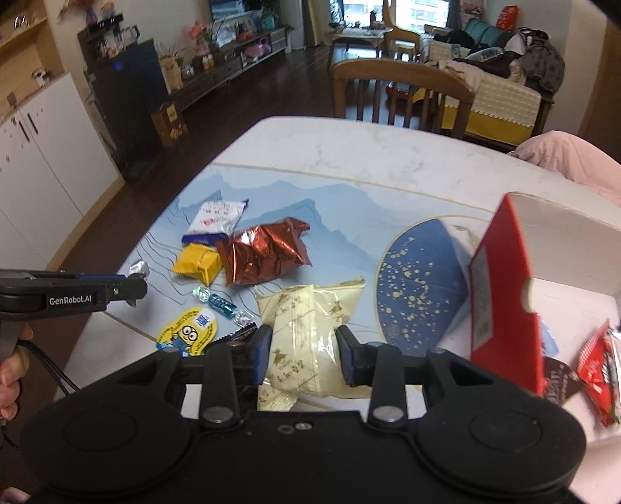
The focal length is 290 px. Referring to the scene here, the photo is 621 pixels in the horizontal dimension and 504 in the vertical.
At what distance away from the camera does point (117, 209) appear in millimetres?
1588

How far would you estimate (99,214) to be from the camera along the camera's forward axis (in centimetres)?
159.6

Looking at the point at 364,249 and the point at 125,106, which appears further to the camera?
the point at 125,106

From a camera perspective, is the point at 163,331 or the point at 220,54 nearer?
the point at 163,331

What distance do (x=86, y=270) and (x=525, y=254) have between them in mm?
1824

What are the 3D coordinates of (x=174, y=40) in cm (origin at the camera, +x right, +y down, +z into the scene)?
(-126.8, -217.7, 195.7)

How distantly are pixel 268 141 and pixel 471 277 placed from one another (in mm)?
388

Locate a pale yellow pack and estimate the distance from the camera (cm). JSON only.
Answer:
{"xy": [306, 330], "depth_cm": 13.2}

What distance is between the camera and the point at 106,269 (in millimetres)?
1299

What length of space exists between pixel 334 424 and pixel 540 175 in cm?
58.0

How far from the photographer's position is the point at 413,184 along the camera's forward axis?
0.379 metres

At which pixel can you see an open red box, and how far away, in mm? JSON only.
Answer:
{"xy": [504, 310], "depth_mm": 185}

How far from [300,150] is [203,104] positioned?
2.642m

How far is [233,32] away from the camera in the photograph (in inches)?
103.03

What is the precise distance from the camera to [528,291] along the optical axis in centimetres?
15.7

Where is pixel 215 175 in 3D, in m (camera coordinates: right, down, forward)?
(-0.141, -0.139, 0.426)

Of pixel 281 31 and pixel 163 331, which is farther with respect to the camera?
pixel 281 31

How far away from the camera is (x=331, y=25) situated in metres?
2.582

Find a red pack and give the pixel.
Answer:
(599,372)

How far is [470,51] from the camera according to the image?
1565 mm
